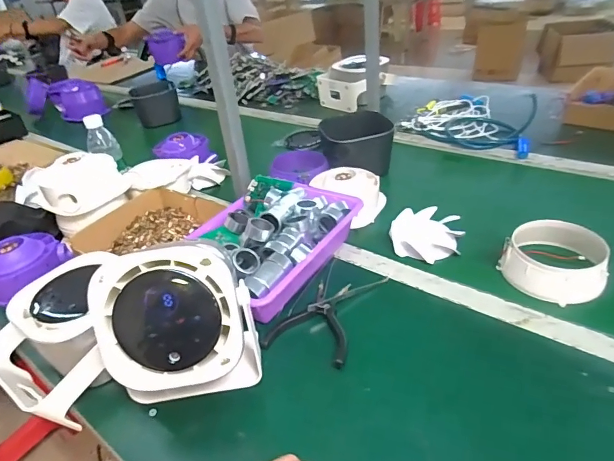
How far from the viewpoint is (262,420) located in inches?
18.54

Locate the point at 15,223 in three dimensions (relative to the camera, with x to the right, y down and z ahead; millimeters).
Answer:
(-550, -13, 775)

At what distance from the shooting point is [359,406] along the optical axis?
464 millimetres

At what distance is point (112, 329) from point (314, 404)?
0.773ft

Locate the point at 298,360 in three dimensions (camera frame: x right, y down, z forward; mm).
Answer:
(-11, 165, 531)

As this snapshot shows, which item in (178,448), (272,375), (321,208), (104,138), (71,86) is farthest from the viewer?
(71,86)

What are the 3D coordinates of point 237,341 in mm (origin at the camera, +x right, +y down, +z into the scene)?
(-71, 113, 421)

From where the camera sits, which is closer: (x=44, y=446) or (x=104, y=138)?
(x=104, y=138)

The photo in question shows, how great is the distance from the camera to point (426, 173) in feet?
3.538

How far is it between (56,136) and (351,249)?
153.0cm

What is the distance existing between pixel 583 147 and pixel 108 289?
40.46 inches

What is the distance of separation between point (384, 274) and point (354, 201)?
0.126m

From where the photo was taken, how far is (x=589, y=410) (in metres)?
0.438

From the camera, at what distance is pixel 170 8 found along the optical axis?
1.868 meters

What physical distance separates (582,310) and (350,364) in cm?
82.9

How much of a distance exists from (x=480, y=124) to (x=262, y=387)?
0.819 meters

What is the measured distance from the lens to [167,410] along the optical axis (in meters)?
0.480

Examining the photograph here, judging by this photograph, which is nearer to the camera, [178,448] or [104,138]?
[178,448]

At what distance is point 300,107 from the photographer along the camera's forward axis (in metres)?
1.313

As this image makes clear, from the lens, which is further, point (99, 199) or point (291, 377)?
point (99, 199)

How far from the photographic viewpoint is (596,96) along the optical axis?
99.5 cm

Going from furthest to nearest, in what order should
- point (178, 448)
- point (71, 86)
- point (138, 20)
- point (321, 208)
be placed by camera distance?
point (138, 20) → point (71, 86) → point (321, 208) → point (178, 448)

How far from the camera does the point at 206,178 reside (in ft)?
3.087
